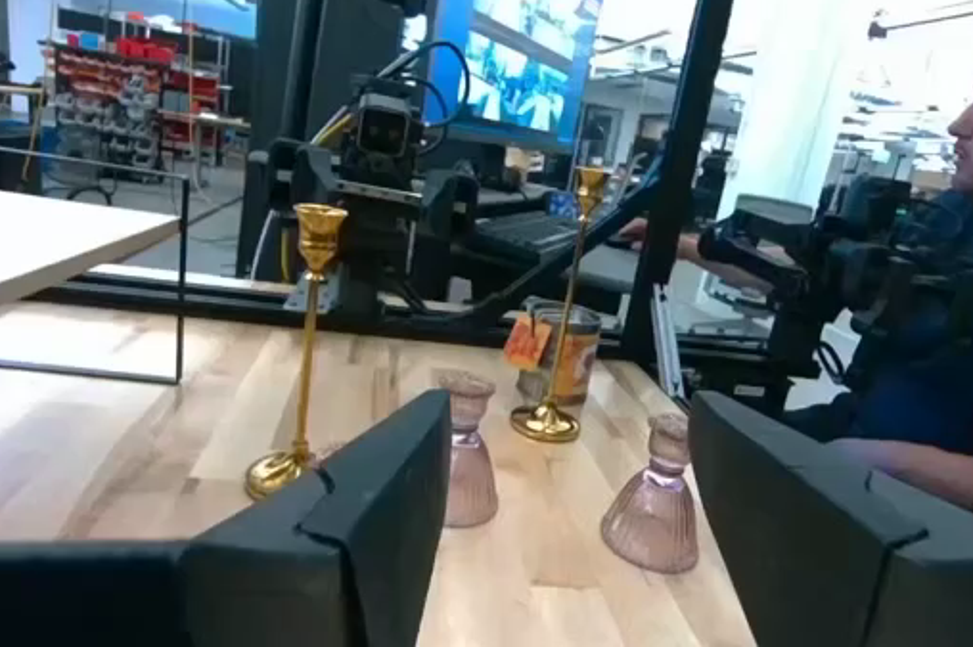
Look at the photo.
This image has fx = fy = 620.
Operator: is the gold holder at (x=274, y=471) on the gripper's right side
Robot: No.
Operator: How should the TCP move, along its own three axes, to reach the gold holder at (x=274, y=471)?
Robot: Left: 155 mm, down: 162 mm, forward: 215 mm.
